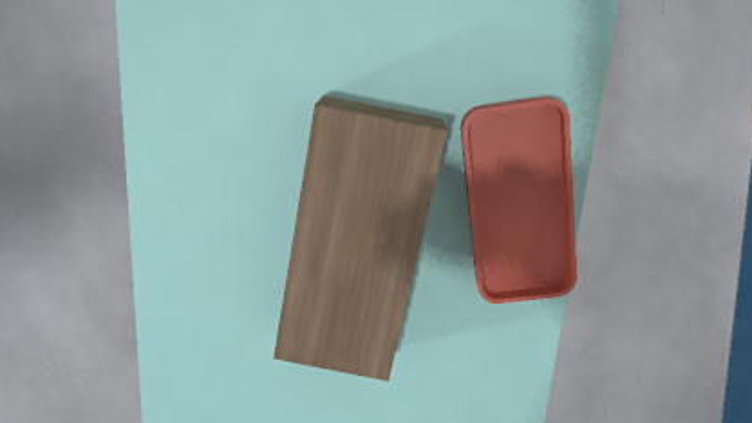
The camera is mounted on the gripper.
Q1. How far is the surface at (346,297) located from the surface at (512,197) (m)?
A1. 0.100

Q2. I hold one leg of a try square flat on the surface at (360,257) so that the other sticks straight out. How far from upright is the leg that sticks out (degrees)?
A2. 0

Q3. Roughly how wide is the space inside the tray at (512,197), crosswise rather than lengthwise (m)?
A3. 0.046

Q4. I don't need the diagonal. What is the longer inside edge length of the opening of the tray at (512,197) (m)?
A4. 0.097

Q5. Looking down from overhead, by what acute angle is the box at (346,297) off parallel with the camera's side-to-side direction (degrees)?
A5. 79

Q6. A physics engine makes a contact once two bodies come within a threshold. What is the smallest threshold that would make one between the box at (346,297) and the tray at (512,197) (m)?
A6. 0.009

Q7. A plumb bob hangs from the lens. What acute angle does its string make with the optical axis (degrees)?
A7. 16

